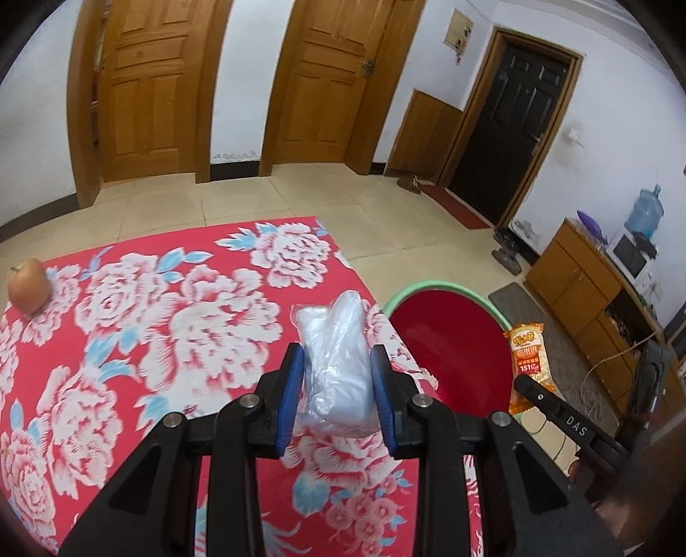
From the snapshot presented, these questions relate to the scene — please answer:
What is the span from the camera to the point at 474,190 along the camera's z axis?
2.351m

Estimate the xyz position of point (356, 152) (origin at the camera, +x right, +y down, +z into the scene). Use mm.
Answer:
(147, -1152, 2114)

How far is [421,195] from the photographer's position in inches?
86.40

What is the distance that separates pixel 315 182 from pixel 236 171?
0.583 meters

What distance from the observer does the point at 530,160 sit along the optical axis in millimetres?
1744

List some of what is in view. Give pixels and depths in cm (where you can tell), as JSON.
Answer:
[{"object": "bin", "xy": [446, 343], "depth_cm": 45.4}, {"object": "pear", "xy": [29, 284]}, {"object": "red floral tablecloth", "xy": [128, 326], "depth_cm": 20.6}, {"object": "wooden cabinet", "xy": [584, 277]}, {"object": "black door", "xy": [513, 129], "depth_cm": 178.2}, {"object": "crumpled clear plastic bag", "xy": [334, 363]}]

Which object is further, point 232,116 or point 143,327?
point 232,116

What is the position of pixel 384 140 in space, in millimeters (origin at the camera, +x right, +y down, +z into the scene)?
(384, -1228, 2011)

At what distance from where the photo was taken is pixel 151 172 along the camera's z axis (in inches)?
55.71

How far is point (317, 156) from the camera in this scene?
208.2 cm

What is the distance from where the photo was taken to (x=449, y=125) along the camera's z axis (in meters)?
2.086

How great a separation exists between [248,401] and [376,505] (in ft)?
0.561

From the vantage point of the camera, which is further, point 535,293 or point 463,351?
point 535,293

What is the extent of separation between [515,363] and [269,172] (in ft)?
6.209

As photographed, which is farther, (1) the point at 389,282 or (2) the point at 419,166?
(2) the point at 419,166

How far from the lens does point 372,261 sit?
1.308 metres

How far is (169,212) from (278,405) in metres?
1.533

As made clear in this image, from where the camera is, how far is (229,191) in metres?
1.487
